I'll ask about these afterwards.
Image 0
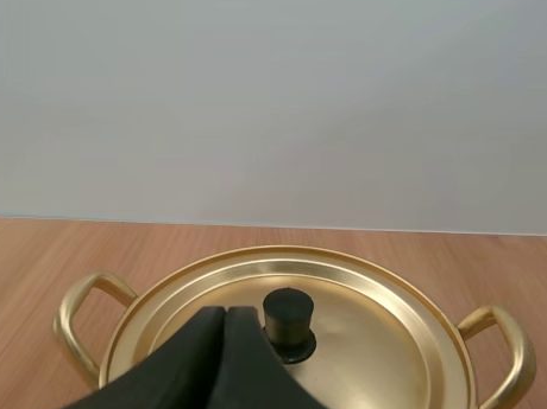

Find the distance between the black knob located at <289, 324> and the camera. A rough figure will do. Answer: 20cm
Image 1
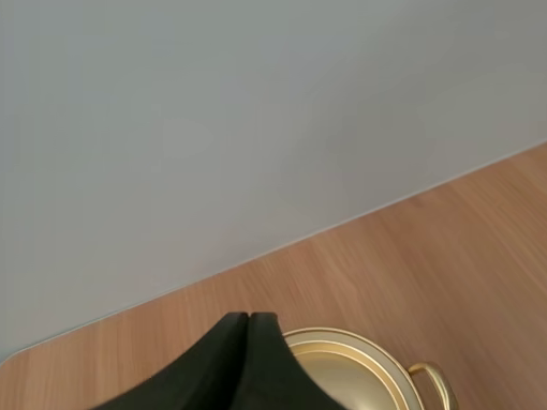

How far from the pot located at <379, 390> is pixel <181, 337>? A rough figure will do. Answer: 23cm
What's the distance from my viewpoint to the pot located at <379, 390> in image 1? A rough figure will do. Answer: 31cm
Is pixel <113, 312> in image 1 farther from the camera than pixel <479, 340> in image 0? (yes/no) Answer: Yes
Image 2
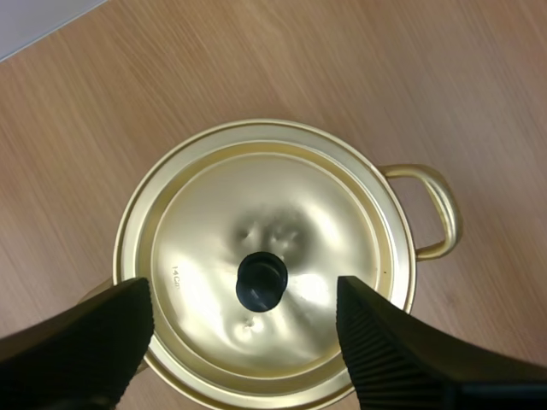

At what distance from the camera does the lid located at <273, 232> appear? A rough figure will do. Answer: 19cm
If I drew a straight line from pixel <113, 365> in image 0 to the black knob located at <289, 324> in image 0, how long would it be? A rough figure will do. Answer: 8cm
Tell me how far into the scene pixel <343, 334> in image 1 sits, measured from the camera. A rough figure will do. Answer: 34cm
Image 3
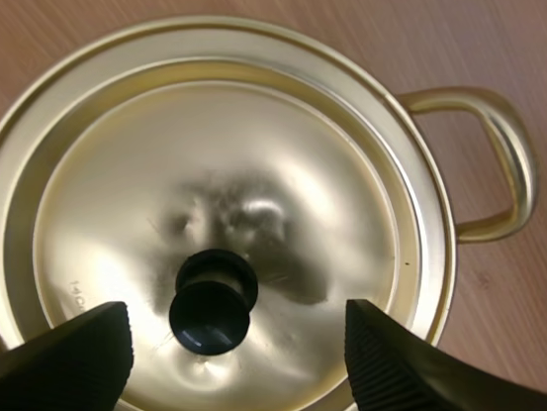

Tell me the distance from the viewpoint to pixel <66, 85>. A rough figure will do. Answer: 12cm
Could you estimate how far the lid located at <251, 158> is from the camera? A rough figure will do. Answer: 14cm
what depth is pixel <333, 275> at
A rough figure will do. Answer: 14cm
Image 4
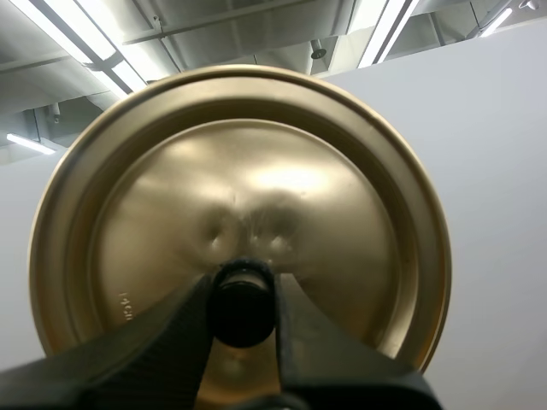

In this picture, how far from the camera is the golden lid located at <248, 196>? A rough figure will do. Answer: 15cm
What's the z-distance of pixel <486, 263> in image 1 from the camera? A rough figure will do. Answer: 42cm
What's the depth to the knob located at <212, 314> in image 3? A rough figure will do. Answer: 11cm
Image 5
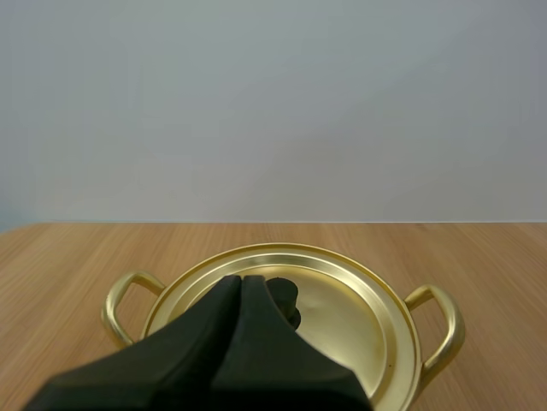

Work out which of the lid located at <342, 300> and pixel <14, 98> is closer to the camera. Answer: The lid located at <342, 300>
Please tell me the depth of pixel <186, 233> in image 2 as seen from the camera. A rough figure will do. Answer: 19cm
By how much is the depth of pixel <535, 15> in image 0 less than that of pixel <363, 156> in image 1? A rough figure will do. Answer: 9cm
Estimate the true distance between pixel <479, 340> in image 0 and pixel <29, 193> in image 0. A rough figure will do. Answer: 41cm
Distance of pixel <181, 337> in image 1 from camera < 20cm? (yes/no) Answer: No
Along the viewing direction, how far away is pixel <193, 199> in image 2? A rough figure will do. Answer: 19cm
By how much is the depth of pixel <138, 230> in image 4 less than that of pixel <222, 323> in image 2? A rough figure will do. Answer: 4cm
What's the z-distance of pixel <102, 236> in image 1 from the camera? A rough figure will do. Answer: 41cm
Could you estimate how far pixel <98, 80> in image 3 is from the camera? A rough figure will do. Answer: 12cm
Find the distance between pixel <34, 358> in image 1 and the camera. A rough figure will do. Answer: 49cm
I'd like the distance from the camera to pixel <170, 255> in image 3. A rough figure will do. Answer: 14cm
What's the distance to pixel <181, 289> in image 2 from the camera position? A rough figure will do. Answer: 19cm
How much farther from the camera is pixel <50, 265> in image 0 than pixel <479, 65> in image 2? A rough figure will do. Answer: 14cm
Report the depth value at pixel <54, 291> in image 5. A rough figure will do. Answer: 33cm
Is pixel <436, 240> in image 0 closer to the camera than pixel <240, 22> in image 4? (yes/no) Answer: Yes
